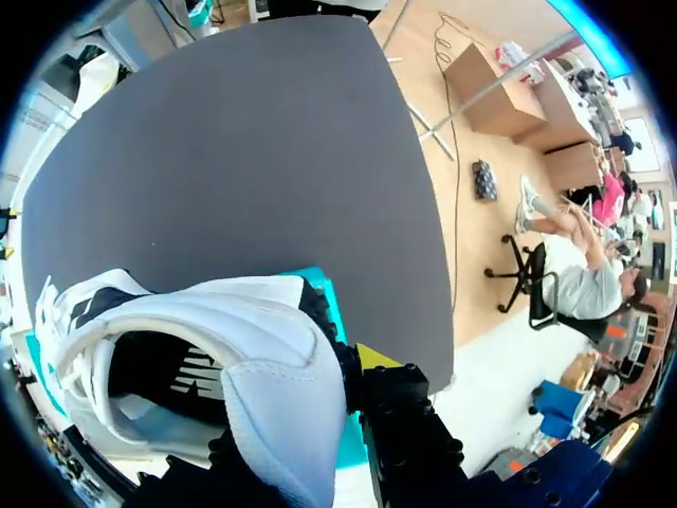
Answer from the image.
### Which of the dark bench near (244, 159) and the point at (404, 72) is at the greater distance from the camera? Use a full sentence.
Of the dark bench near (244, 159) and the point at (404, 72), the one sitting further away is the point at (404, 72).

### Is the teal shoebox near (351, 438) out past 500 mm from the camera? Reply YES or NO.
NO

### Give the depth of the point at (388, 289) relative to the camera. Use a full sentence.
The distance from the camera to the point at (388, 289) is 369 mm.

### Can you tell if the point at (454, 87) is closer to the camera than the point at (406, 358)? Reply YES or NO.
NO

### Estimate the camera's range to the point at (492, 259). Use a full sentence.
The point at (492, 259) lies at roughly 1263 mm from the camera.

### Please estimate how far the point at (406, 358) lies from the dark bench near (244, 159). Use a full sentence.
The point at (406, 358) and the dark bench near (244, 159) are 457 mm apart.

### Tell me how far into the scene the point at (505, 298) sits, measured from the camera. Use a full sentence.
Seen from the camera, the point at (505, 298) lies at a depth of 1306 mm.

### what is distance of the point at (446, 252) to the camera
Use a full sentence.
The point at (446, 252) sits 1199 mm from the camera.

